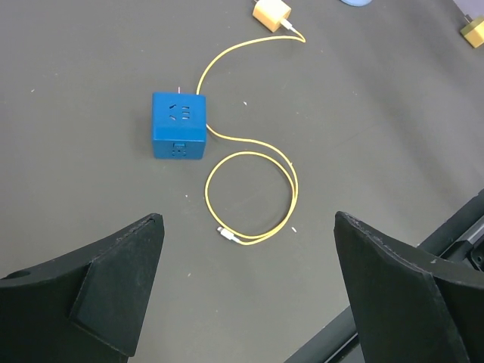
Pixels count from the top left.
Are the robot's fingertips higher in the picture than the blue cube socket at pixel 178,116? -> No.
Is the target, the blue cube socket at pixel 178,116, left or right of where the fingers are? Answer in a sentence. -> To center on the blue cube socket at pixel 178,116, the arm must translate left.
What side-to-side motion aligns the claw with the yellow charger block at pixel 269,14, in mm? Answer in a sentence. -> Compared with the fingertips, the yellow charger block at pixel 269,14 sits off to the side by 31 mm to the right.
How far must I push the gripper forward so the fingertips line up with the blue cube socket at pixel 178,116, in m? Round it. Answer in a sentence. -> Counting only the direction the gripper points, the blue cube socket at pixel 178,116 is ahead of the jaw tips by 0.18 m.
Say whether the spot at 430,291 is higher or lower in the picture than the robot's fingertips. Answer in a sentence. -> In the picture, the spot at 430,291 appears lower than the robot's fingertips.
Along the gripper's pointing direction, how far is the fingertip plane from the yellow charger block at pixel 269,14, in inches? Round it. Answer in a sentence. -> To be level with the yellow charger block at pixel 269,14, the gripper must still advance 15 in.
